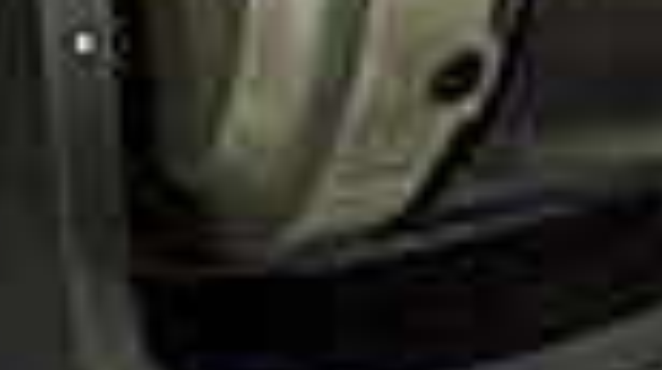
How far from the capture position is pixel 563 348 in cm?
18.4

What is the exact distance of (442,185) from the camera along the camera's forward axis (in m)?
0.108

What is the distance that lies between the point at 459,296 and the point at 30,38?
128mm

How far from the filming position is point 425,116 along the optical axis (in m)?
0.092

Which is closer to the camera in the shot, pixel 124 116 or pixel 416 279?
pixel 124 116

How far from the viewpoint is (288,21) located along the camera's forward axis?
8.8 cm

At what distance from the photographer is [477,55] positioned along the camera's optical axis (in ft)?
0.292

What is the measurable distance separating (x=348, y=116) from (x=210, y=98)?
24 mm

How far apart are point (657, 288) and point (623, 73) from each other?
12.9 cm

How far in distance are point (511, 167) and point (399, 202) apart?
1.7cm

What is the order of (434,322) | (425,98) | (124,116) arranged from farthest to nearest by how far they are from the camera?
(434,322) → (124,116) → (425,98)

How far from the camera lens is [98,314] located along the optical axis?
0.130 meters

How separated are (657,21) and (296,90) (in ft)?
0.160

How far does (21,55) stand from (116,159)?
0.022m

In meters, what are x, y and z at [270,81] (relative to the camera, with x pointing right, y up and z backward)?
(-0.007, 0.012, -0.093)

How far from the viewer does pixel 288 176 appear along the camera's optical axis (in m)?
0.100

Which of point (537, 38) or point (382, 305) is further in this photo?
point (382, 305)

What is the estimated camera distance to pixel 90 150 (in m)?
0.124

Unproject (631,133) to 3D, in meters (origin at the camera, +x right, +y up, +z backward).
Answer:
(0.046, 0.008, -0.113)

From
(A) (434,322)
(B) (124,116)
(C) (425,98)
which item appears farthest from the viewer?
(A) (434,322)

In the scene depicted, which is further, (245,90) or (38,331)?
(38,331)

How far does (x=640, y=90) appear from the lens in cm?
10.6

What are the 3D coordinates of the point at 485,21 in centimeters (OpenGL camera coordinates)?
(1.8, 1.8, -8.7)
